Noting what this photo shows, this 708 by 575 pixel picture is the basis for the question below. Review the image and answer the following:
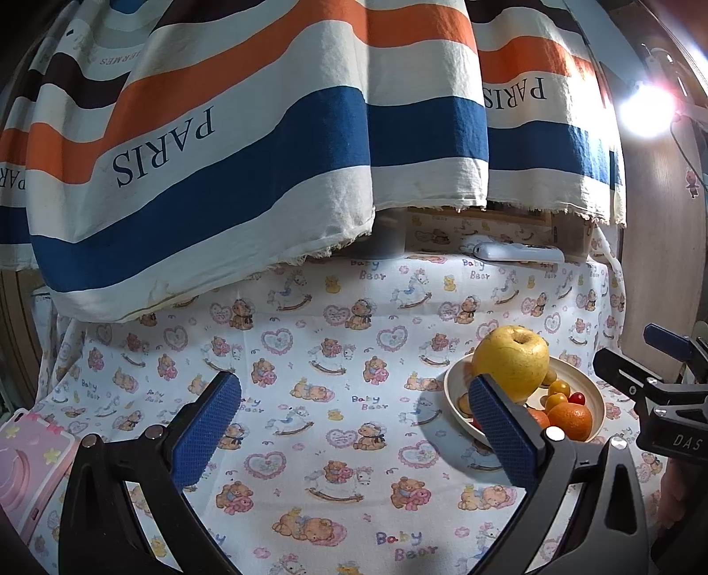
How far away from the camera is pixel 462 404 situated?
0.242 metres

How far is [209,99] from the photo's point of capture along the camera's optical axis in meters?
0.186

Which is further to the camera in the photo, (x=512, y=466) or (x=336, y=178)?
(x=336, y=178)

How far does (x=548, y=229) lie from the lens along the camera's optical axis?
1.378ft

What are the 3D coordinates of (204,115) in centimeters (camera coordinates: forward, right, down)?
(18.9, -14.1, -17.2)

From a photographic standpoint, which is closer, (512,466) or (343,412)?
(512,466)

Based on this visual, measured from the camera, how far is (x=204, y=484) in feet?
0.506

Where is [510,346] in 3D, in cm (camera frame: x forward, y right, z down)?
(23.2, 15.6, 5.0)

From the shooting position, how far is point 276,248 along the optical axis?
0.195m

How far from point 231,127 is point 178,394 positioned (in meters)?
0.300

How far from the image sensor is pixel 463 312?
12.34 inches

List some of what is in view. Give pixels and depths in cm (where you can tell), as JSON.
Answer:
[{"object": "baby-bear tablecloth", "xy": [309, 354], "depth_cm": 30.6}, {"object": "bowl", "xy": [593, 398]}, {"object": "pink case", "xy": [26, 464]}]

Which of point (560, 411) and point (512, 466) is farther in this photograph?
point (560, 411)

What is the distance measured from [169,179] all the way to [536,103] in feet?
1.398

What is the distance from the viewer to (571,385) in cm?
24.4

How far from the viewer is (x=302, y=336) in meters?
0.300

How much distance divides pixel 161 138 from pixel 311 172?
18.5 centimetres

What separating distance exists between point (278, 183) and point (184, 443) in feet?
0.581
